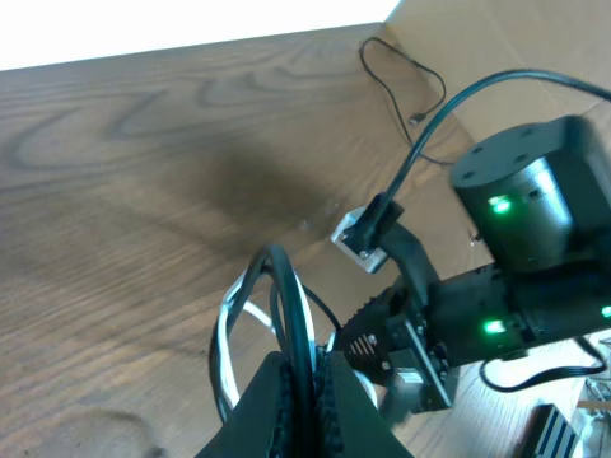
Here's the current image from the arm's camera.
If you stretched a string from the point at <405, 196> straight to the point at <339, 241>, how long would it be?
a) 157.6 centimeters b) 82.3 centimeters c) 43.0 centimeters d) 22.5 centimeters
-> c
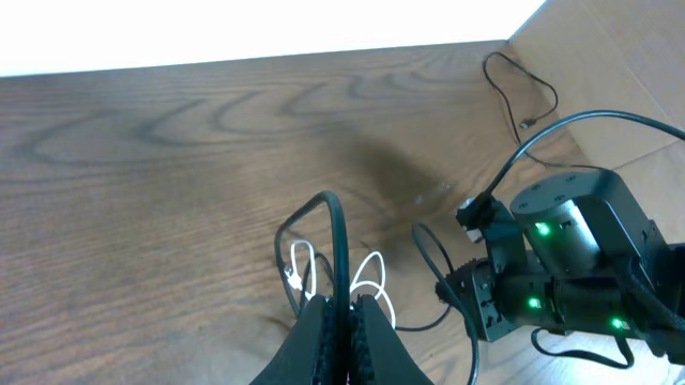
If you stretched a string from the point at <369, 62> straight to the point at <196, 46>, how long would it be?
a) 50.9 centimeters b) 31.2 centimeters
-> b
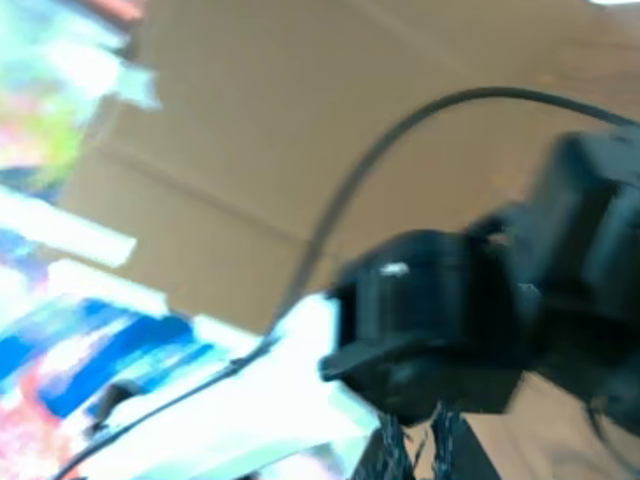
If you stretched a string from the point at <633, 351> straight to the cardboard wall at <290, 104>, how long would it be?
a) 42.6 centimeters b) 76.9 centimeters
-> b
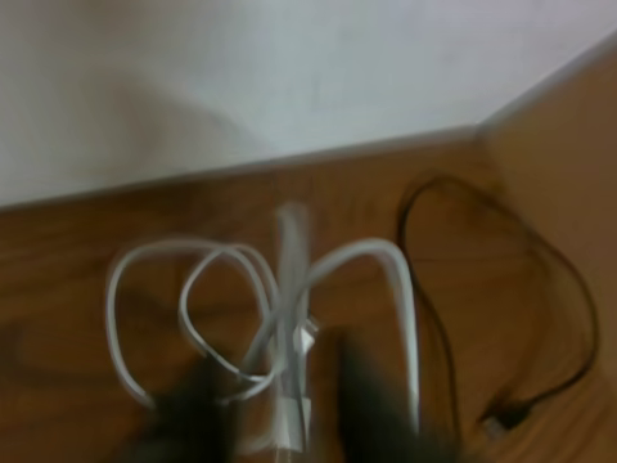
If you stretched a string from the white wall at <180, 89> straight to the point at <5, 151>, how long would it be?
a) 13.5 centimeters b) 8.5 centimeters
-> b
